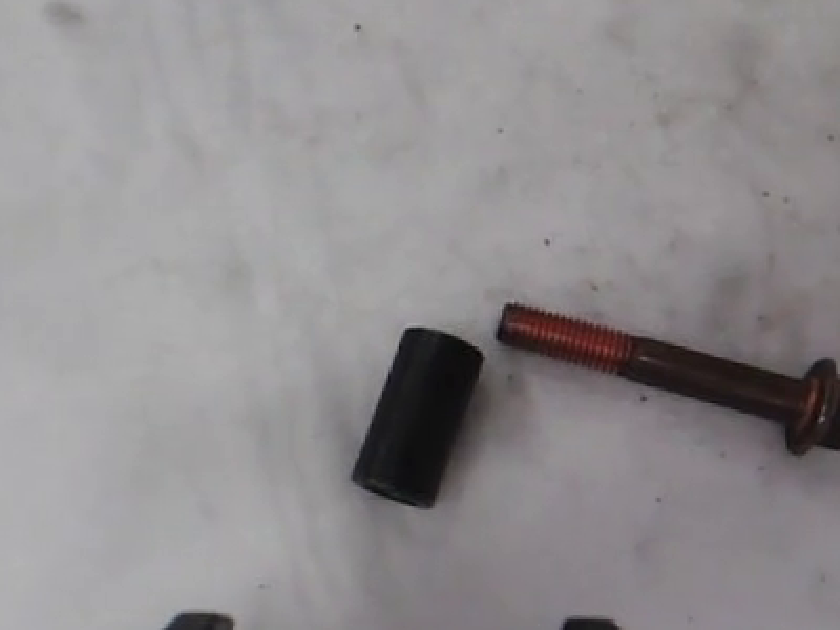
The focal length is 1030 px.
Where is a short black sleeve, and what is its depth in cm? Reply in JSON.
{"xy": [418, 418], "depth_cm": 20.2}
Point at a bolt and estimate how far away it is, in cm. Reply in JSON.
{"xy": [677, 374], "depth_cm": 21.1}
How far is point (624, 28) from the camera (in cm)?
23.3
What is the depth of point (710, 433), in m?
0.220
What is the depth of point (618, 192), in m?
0.227
